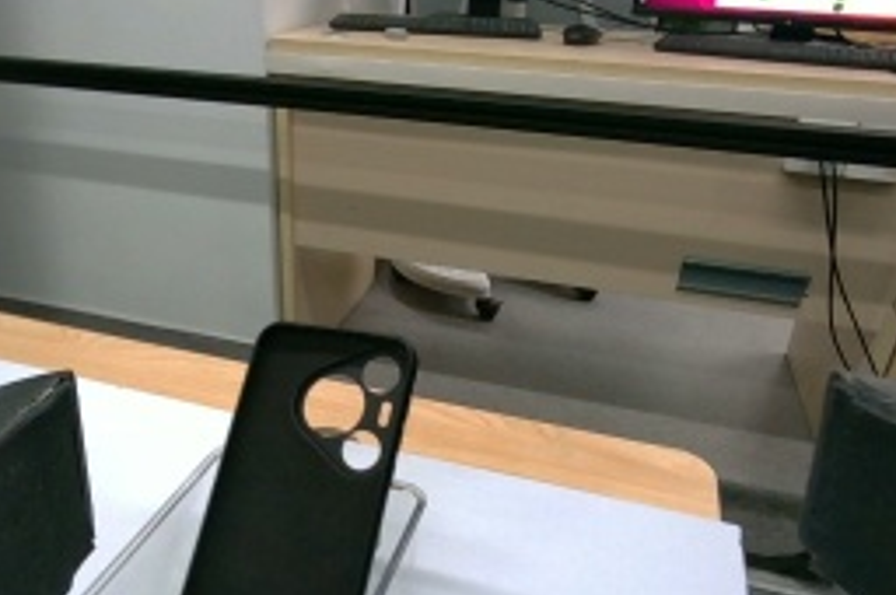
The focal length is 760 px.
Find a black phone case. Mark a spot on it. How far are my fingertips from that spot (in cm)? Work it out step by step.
Where the fingertips would meet: at (435, 407), depth ≈ 11.2 cm
Black phone case: at (292, 519), depth ≈ 32.5 cm
Ahead = object depth - fingertip depth = 32.5 - 11.2 = 21.3 cm
Right of the fingertips ≈ -4.4 cm
Down from the fingertips ≈ 6.4 cm
Distance = √(ahead² + right² + down²) = √(21.3² + (-4.4)² + 6.4²) = 22.7 cm
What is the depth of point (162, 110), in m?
1.555
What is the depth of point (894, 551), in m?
0.079
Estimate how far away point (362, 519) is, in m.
0.318
